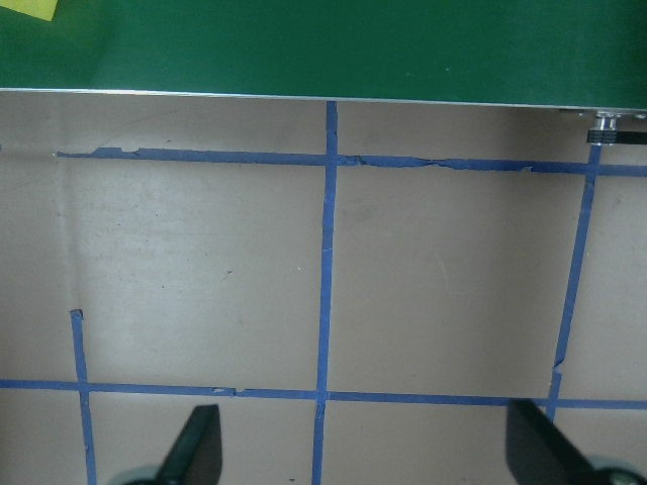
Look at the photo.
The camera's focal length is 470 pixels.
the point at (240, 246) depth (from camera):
18 inches
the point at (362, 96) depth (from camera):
14 inches
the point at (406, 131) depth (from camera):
17 inches
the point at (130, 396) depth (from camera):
19 inches
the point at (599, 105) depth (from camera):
14 inches
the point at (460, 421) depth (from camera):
19 inches
